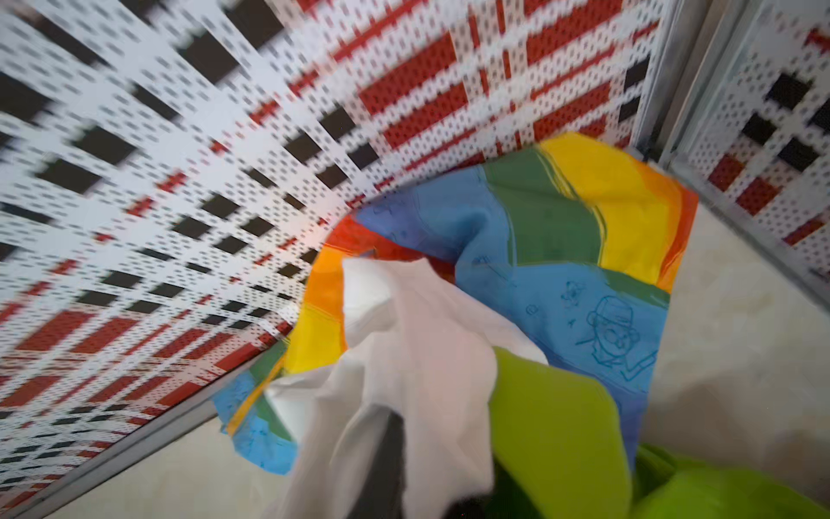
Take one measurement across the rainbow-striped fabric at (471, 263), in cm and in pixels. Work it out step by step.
True size: about 25.9 cm
Edge pixels: (334, 229), (666, 312)
Size in the image = sqrt((666 - 334)^2 + (312 - 229)^2) = 342 px
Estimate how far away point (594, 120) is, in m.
0.268
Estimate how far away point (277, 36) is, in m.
0.151
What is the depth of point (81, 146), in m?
0.158
